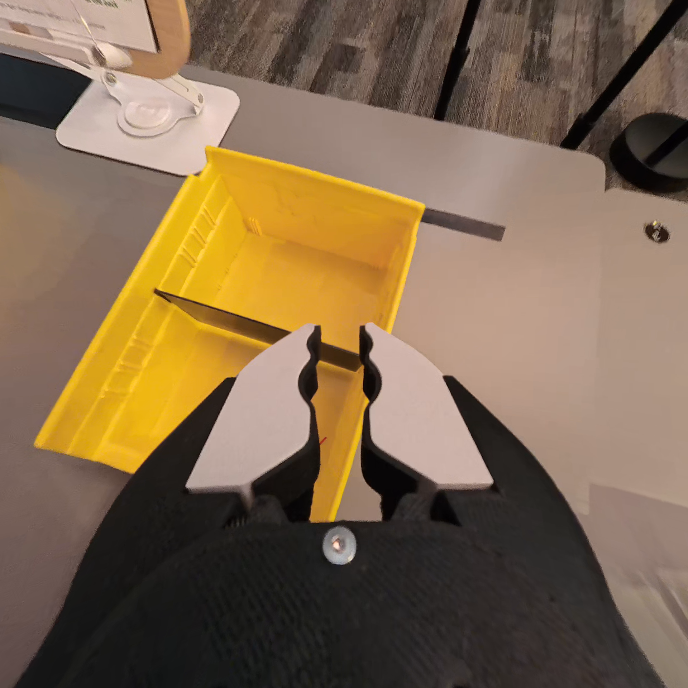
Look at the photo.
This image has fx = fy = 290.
### Could you estimate how far pixel x=176, y=162 is from the camera (inches)? Number only.
15.5

### Compute the depth of pixel x=378, y=63 in camera coordinates. Give it in inches. Number only.
59.0

### Quick one: depth of pixel x=6, y=529 (inches)? Number only.
10.8

### Distance of pixel x=269, y=281 from the lens (inches)? Number only.
13.6

### What's farther from the viewpoint: pixel x=401, y=58 or pixel x=681, y=249?
pixel x=401, y=58

